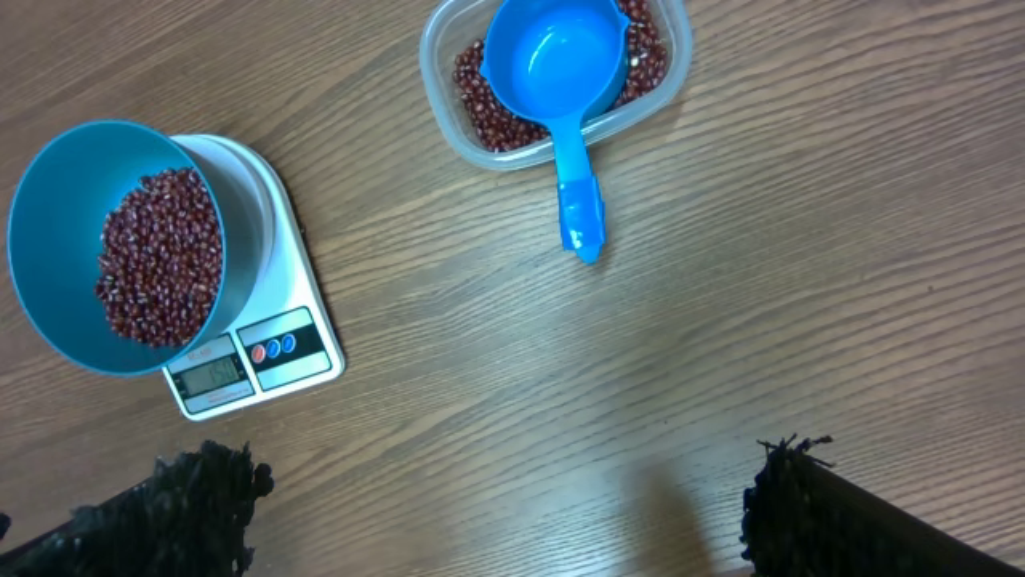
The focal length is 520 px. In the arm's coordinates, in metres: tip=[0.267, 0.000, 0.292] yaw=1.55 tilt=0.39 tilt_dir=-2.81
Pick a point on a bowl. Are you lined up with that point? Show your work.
Bowl: pixel (84, 173)
Where the gripper would land: (567, 308)
Gap right in the picture ≈ -0.342 m
Gap up in the picture ≈ 0.098 m
Picture right, in the arm's axes = (cos(yaw), sin(yaw)) = (cos(1.55), sin(1.55)) = (0.021, 1.000)
Picture up, in the arm's axes = (-sin(yaw), cos(yaw)) = (-1.000, 0.021)
Move = gap right × picture right + gap up × picture up = -0.342 × (0.021, 1.000) + 0.098 × (-1.000, 0.021) = (-0.105, -0.340) m
Target = tip + move = (0.267, 0.000) + (-0.105, -0.340) = (0.162, -0.340) m
Distance to move = √((-0.105)² + (-0.340)²) = 0.356 m
Lined up (within 0.02 m)? 0.356 ≥ 0.02, so no
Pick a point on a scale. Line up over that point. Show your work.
Scale: pixel (273, 358)
Where the gripper would land: (567, 308)
Gap right in the picture ≈ -0.234 m
Gap up in the picture ≈ -0.043 m
Picture right, in the arm's axes = (cos(yaw), sin(yaw)) = (cos(1.55), sin(1.55)) = (0.021, 1.000)
Picture up, in the arm's axes = (-sin(yaw), cos(yaw)) = (-1.000, 0.021)
Move = gap right × picture right + gap up × picture up = -0.234 × (0.021, 1.000) + (-0.043) × (-1.000, 0.021) = (0.038, -0.235) m
Target = tip + move = (0.267, 0.000) + (0.038, -0.235) = (0.305, -0.235) m
Distance to move = √(0.038² + (-0.235)²) = 0.238 m
Lined up to begin with (within 0.02 m)? 0.238 ≥ 0.02, so no
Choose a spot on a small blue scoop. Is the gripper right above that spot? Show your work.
Small blue scoop: pixel (553, 69)
Where the gripper would land: (567, 308)
Gap right in the picture ≈ -0.010 m
Gap up in the picture ≈ 0.166 m
Picture right, in the arm's axes = (cos(yaw), sin(yaw)) = (cos(1.55), sin(1.55)) = (0.021, 1.000)
Picture up, in the arm's axes = (-sin(yaw), cos(yaw)) = (-1.000, 0.021)
Move = gap right × picture right + gap up × picture up = -0.010 × (0.021, 1.000) + 0.166 × (-1.000, 0.021) = (-0.166, -0.007) m
Target = tip + move = (0.267, 0.000) + (-0.166, -0.007) = (0.101, -0.007) m
Distance to move = √((-0.166)² + (-0.007)²) = 0.166 m
Lined up (within 0.02 m)? 0.166 ≥ 0.02, so no
